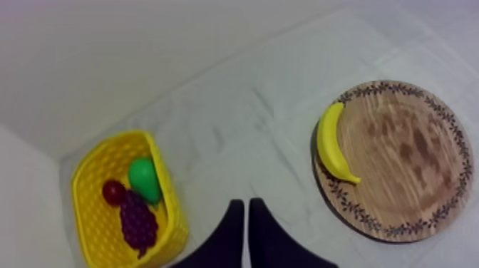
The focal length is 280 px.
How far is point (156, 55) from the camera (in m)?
0.579
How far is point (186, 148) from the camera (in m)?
0.572
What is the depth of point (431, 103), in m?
0.456
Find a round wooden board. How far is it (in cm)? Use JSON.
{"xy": [403, 140], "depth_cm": 44.4}
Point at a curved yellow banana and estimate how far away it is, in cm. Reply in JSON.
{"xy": [331, 155], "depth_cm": 43.9}
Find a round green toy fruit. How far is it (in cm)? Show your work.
Position in the image: (142, 172)
Edges: (137, 158), (149, 203)
Size in the image = √((149 - 137)² + (203 - 158)²) = 47 px
Real size ≈ 8.3 cm
Depth = focal length · real size / size in the image = 280 · 8.3 / 47 = 49.4 cm
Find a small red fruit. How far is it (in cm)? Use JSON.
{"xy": [113, 188], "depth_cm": 46.4}
